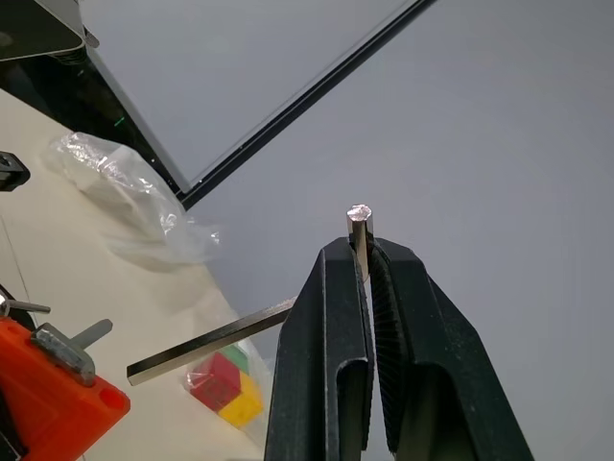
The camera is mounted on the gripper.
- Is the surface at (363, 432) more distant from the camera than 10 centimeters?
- no
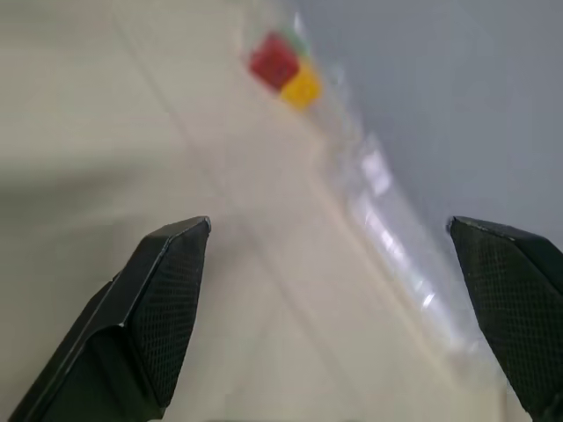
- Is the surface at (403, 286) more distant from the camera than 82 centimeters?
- no
